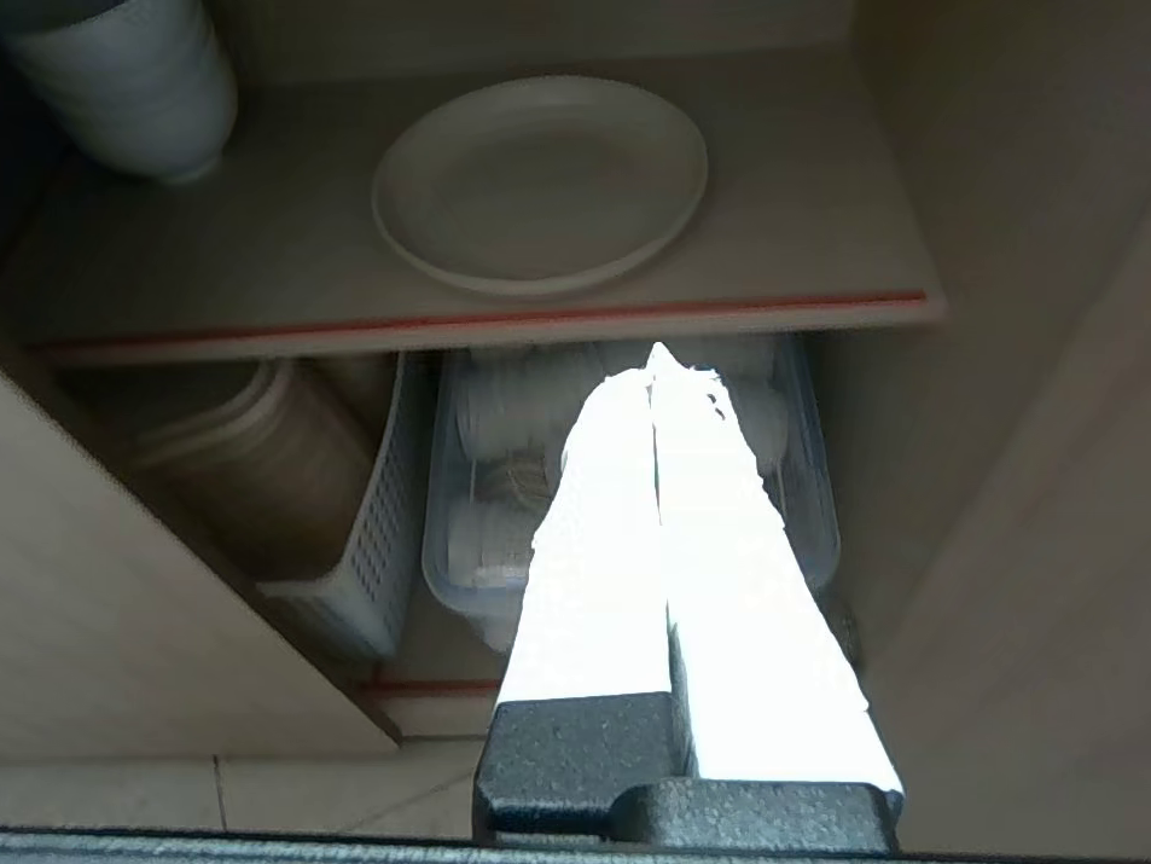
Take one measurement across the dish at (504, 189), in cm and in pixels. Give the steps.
True size: about 20.0 cm
Edges: (373, 203), (708, 169)
Apparent size = sqrt((708 - 373)^2 + (203 - 169)^2) = 337 px
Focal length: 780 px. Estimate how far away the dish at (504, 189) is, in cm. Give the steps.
Depth = focal length * true size / apparent size = 780 * 20.0 / 337 = 46.3 cm
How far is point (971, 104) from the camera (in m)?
0.362
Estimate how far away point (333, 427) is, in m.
0.623
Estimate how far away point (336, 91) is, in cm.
57.8
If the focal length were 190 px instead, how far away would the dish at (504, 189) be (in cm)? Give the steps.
Depth = focal length * true size / apparent size = 190 * 20.0 / 337 = 11.3 cm
